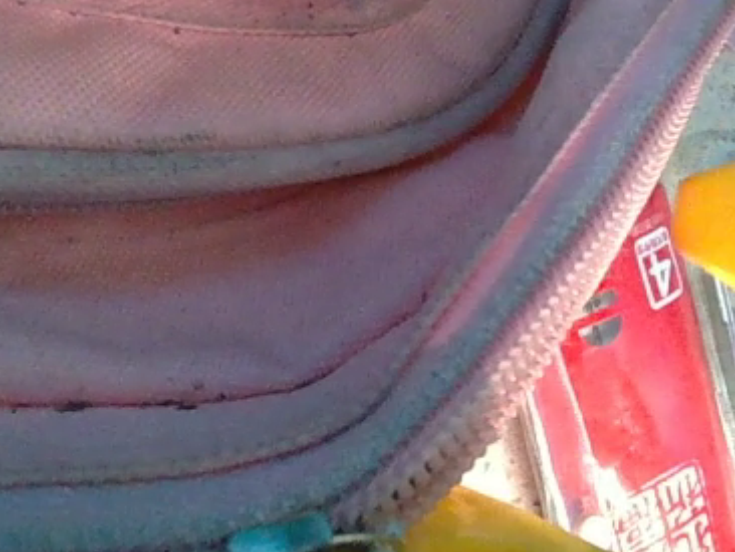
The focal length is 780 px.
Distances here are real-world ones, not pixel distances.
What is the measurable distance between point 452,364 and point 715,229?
0.091 m

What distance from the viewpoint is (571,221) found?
10.7cm

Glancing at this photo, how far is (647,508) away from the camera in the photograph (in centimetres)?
24.0

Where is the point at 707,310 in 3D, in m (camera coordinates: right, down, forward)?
(0.109, 0.011, 0.255)

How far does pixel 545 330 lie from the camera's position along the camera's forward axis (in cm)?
9.9

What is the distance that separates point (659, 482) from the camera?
0.791 feet

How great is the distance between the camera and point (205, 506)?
0.076 meters

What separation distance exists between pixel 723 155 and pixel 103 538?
0.251 m

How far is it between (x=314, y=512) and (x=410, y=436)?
0.53 inches

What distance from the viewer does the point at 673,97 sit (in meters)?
0.123

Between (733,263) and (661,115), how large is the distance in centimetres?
4.9

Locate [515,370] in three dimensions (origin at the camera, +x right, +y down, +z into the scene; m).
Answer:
(0.017, 0.011, 0.094)

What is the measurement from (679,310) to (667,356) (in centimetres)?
1.5

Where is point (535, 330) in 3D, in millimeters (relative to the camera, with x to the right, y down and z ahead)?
(21, 7, 98)

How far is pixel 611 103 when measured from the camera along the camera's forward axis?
0.121m

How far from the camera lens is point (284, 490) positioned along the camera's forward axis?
8.1 cm

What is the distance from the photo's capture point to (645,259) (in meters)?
0.237
